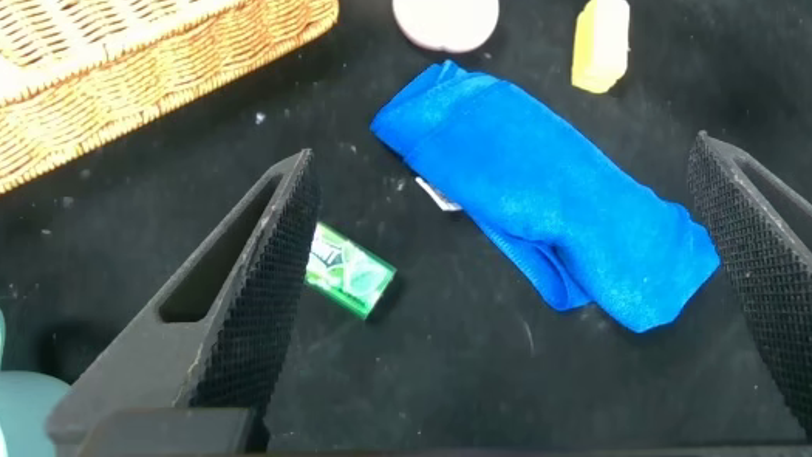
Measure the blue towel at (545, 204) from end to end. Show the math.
Physical span ~ 19.8 cm
Opposite edges: (397, 95), (683, 305)
Span in the image = sqrt((683 - 397)**2 + (305 - 95)**2) = 355 px
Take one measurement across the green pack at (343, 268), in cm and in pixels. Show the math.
Physical span ~ 2.9 cm
Opposite edges: (327, 295), (358, 246)
Span in the image = sqrt((358 - 327)**2 + (295 - 246)**2) = 58 px
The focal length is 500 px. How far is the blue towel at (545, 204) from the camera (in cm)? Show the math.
Depth = focal length * physical span / span in the image = 500 * 19.8 / 355 = 27.9 cm
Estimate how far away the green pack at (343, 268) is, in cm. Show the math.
Depth = focal length * physical span / span in the image = 500 * 2.9 / 58 = 25.0 cm
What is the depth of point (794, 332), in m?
0.086
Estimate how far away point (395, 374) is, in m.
0.261
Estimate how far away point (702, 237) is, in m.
0.277
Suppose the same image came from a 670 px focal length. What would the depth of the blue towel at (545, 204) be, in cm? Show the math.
Depth = focal length * physical span / span in the image = 670 * 19.8 / 355 = 37.4 cm
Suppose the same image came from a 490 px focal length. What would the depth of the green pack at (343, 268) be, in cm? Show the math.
Depth = focal length * physical span / span in the image = 490 * 2.9 / 58 = 24.5 cm
